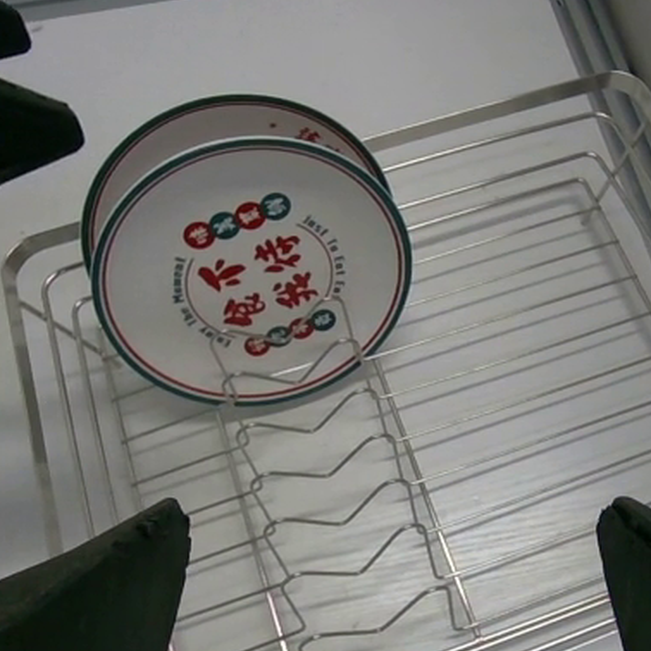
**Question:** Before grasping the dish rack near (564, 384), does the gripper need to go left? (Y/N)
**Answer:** N

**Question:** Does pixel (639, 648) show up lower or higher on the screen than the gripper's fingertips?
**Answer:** lower

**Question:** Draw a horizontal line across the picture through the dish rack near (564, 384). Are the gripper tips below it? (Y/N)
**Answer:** Y

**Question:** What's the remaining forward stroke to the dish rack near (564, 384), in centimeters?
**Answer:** 23.8

